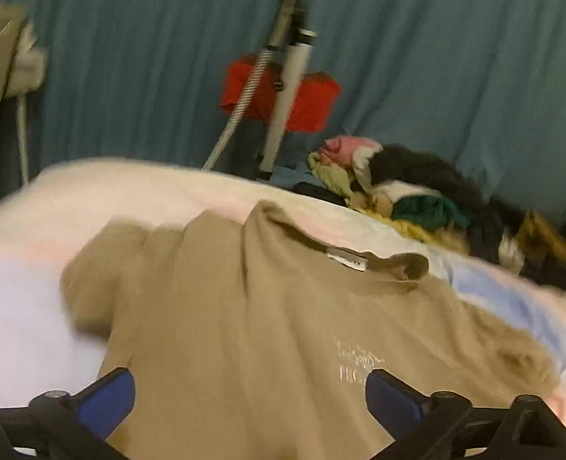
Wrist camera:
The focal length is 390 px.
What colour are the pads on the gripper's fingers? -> Dark blue
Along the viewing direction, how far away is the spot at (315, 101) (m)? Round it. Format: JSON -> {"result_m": 1.1}
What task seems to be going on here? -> Handling or folding laundry
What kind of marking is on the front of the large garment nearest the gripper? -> Small, pale lettering
